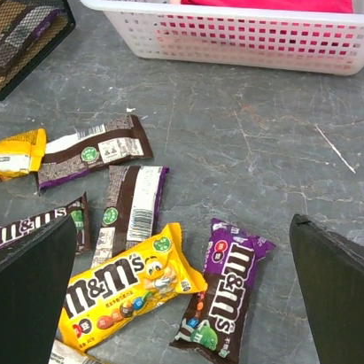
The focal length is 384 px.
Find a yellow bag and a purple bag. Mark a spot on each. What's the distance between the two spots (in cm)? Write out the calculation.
Yellow bag: at (127, 290), depth ≈ 31.2 cm
Purple bag: at (226, 292), depth ≈ 30.2 cm
Difference in the image plane ≈ 7.9 cm
Depth difference = 31.2 - 30.2 = 1.0 cm
Straight-line distance = sqrt(difference in the image plane^2 + depth difference^2) = sqrt(7.9^2 + 1.0^2) = 8.0 cm
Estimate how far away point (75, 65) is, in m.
0.50
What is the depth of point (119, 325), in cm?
31.2
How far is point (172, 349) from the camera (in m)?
0.31
